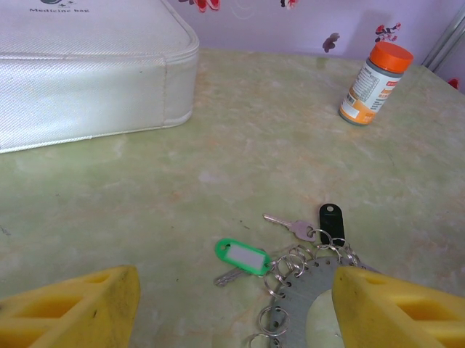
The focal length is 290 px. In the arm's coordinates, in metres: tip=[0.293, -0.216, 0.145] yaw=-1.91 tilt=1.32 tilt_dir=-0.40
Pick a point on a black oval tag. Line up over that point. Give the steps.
Black oval tag: at (330, 217)
Where the gripper would land: below the image
Gap right in the image ≈ 0.126 m
Gap up in the image ≈ 0.130 m
Image right, in the arm's axes = (cos(yaw), sin(yaw)) = (cos(-1.91), sin(-1.91)) = (-0.333, -0.943)
Image up, in the arm's axes = (-sin(yaw), cos(yaw)) = (0.943, -0.333)
Move = gap right * image right + gap up * image up = 0.126 * (-0.333, -0.943) + 0.130 * (0.943, -0.333) = (0.081, -0.162) m
Goal = tip + move = (0.293, -0.216) + (0.081, -0.162) = (0.374, -0.378) m
Length of the move = sqrt(0.081^2 + (-0.162)^2) = 0.181 m
Already lined up (within 0.02 m)? 0.181 >= 0.02, so no
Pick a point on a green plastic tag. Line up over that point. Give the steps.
Green plastic tag: at (243, 258)
Where the gripper would land: below the image
Gap right in the image ≈ 0.036 m
Gap up in the image ≈ 0.075 m
Image right, in the arm's axes = (cos(yaw), sin(yaw)) = (cos(-1.91), sin(-1.91)) = (-0.333, -0.943)
Image up, in the arm's axes = (-sin(yaw), cos(yaw)) = (0.943, -0.333)
Move = gap right * image right + gap up * image up = 0.036 * (-0.333, -0.943) + 0.075 * (0.943, -0.333) = (0.059, -0.059) m
Goal = tip + move = (0.293, -0.216) + (0.059, -0.059) = (0.352, -0.275) m
Length of the move = sqrt(0.059^2 + (-0.059)^2) = 0.083 m
Already lined up (within 0.02 m)? 0.083 >= 0.02, so no
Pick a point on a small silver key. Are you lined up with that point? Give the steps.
Small silver key: at (289, 225)
Where the gripper would land: below the image
Gap right in the image ≈ 0.082 m
Gap up in the image ≈ 0.117 m
Image right, in the arm's axes = (cos(yaw), sin(yaw)) = (cos(-1.91), sin(-1.91)) = (-0.333, -0.943)
Image up, in the arm's axes = (-sin(yaw), cos(yaw)) = (0.943, -0.333)
Move = gap right * image right + gap up * image up = 0.082 * (-0.333, -0.943) + 0.117 * (0.943, -0.333) = (0.083, -0.116) m
Goal = tip + move = (0.293, -0.216) + (0.083, -0.116) = (0.376, -0.332) m
Length of the move = sqrt(0.083^2 + (-0.116)^2) = 0.143 m
Lined up (within 0.02 m)? 0.143 >= 0.02, so no
